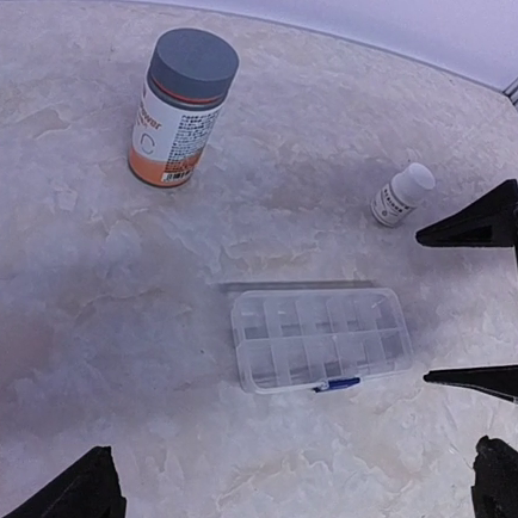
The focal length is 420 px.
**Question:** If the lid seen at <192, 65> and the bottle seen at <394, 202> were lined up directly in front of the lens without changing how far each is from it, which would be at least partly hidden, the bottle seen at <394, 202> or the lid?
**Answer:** the bottle

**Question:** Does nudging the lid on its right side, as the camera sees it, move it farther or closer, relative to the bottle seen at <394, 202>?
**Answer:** farther

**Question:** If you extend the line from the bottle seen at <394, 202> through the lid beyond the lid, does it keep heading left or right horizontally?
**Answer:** left

